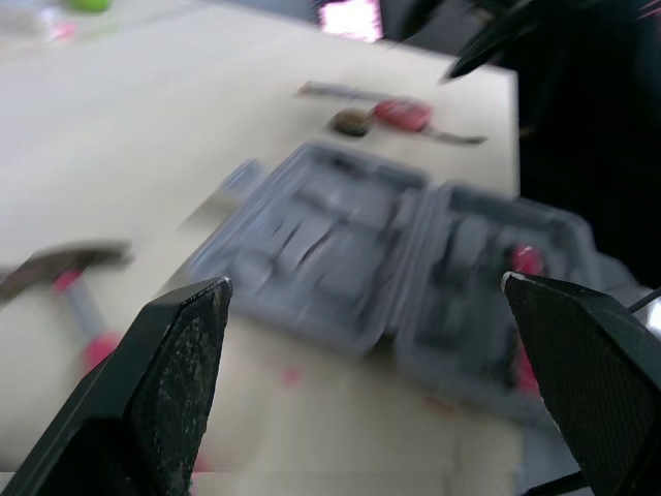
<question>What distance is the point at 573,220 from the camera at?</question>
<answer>0.327 metres, roughly.</answer>
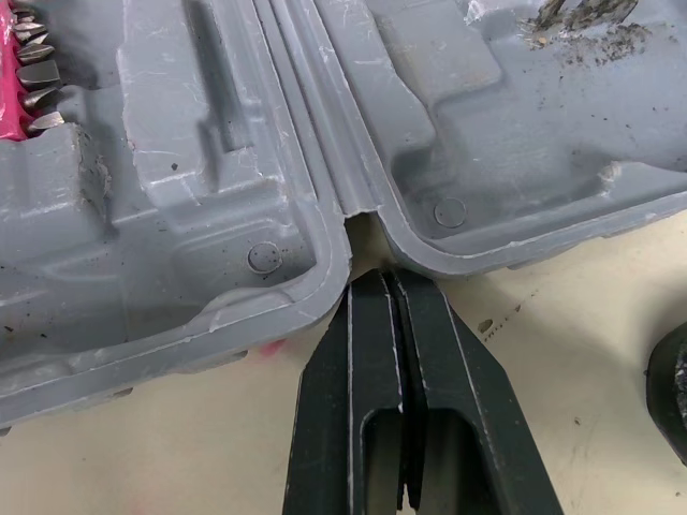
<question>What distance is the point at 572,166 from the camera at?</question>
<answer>0.107 metres, roughly.</answer>
